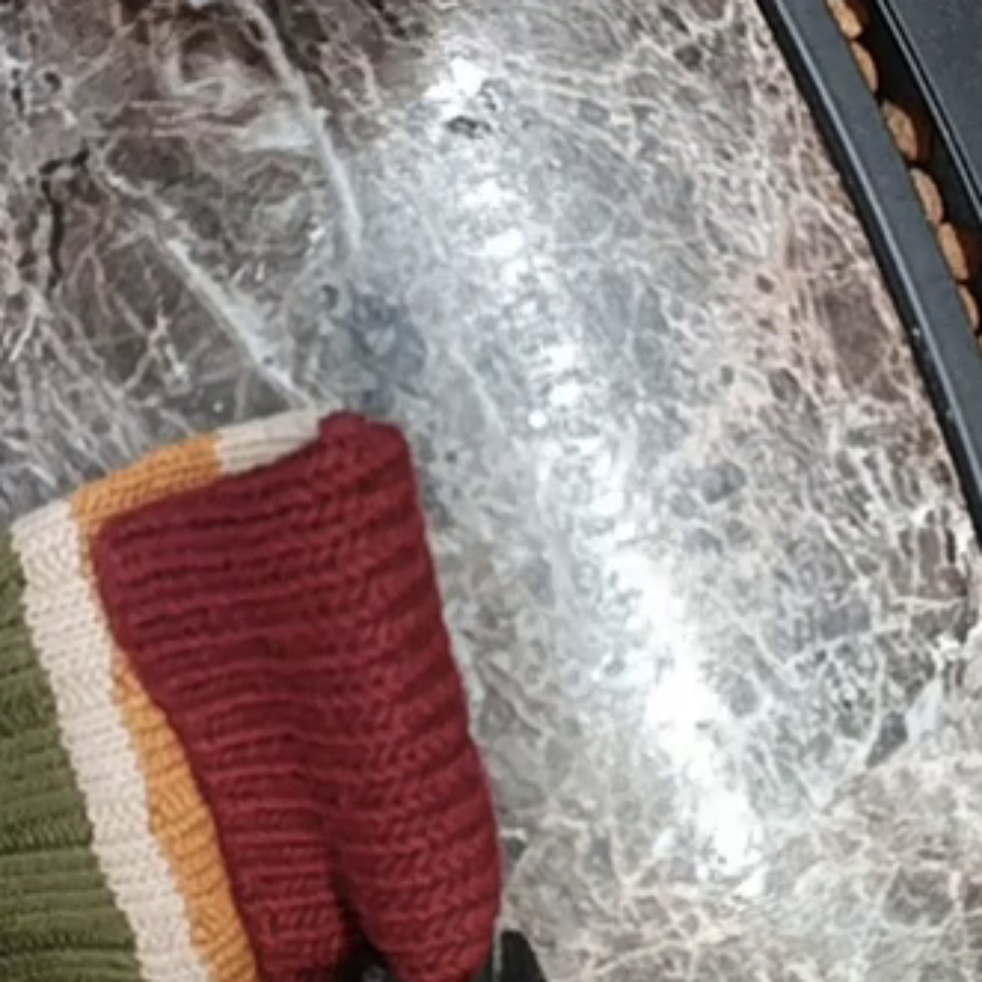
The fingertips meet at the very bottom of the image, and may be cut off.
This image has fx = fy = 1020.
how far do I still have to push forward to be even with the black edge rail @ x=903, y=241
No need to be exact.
Approximately 5cm.
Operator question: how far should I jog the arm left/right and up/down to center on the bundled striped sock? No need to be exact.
I'd say 4cm left and 2cm up.
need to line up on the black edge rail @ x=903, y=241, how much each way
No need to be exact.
The move is 6cm right and 6cm up.
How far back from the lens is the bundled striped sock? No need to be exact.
Its depth is about 9cm.
